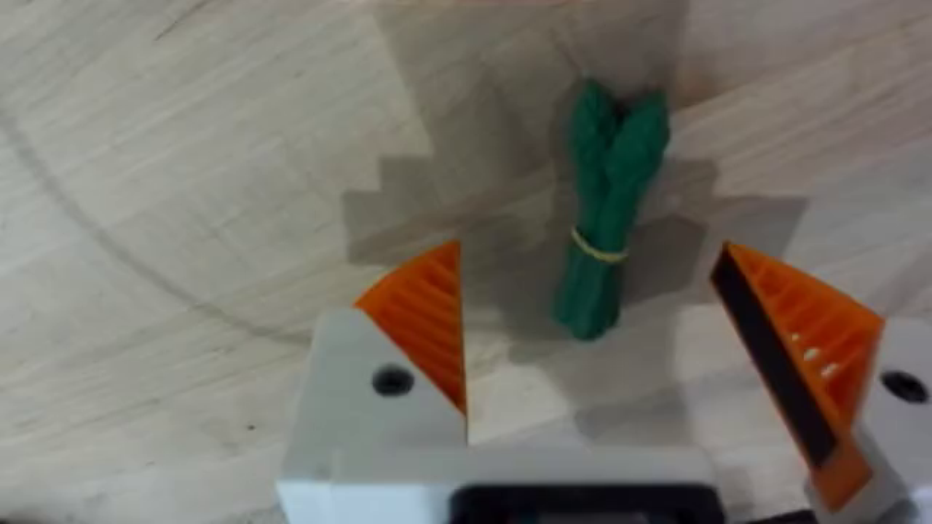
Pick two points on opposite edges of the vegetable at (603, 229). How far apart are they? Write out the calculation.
Actual size ≈ 8.9 cm
Endpoints: (586, 339), (624, 100)
Size in the image = √((624 - 586)² + (339 - 100)²) = 242 px
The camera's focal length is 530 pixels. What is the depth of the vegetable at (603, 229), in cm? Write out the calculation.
Distance from the camera = focal length · actual size / size in the image = 530 · 8.9 / 242 = 19.5 cm
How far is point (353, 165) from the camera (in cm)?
19.7
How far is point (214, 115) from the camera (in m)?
0.19
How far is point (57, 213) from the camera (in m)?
0.20
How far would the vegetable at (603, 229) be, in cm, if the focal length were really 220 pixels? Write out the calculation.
Distance from the camera = focal length · actual size / size in the image = 220 · 8.9 / 242 = 8.1 cm
